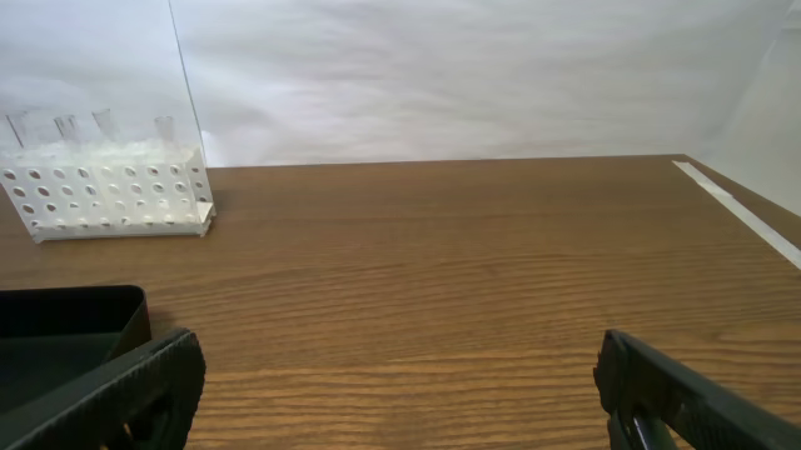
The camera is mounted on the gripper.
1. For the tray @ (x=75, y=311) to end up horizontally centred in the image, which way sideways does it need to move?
Right.
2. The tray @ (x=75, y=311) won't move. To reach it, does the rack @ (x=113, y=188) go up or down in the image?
Down.
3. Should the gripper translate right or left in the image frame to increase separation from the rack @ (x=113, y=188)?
Right.
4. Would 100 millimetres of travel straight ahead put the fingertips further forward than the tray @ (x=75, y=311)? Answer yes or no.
No.
